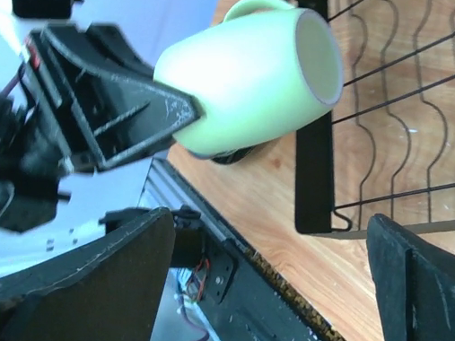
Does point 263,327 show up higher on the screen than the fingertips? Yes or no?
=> no
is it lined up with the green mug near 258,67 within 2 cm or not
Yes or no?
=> yes
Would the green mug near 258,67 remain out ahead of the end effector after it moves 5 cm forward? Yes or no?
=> yes
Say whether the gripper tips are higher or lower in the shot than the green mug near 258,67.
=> lower
